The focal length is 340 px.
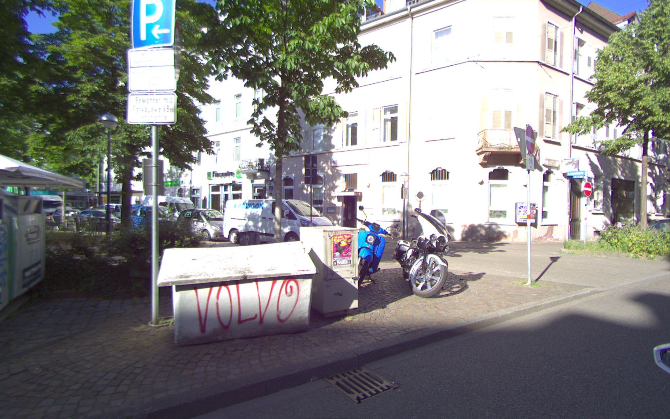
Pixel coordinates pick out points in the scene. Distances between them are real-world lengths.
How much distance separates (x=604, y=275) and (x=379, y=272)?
5604mm

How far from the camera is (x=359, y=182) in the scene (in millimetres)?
22822

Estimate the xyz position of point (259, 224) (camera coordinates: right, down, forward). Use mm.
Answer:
(-3206, 478, 14077)

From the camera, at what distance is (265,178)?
28174 millimetres

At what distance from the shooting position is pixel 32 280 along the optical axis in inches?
207

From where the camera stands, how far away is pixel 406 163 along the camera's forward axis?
20.7 m

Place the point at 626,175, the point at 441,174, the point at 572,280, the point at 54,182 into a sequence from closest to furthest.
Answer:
the point at 572,280 → the point at 54,182 → the point at 441,174 → the point at 626,175

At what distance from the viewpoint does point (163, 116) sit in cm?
389

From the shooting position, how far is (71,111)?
1584 centimetres

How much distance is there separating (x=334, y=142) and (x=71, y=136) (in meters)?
15.0

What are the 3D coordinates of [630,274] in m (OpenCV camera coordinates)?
(7.26, 1.49, 8.51)

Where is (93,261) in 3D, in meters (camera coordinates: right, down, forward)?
(-4.14, 0.80, 5.82)

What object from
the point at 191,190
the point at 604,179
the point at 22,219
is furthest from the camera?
the point at 191,190

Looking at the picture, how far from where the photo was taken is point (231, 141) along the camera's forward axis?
101 ft

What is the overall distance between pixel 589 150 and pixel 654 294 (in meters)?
19.4

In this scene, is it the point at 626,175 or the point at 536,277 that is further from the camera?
the point at 626,175

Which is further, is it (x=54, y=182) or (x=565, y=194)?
(x=565, y=194)

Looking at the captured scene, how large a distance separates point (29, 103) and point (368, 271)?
13.9 metres

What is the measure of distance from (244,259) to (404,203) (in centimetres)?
1783

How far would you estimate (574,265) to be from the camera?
9.91m

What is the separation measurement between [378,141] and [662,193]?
2553 centimetres

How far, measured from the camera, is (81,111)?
1582 cm

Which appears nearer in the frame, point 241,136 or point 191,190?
point 241,136
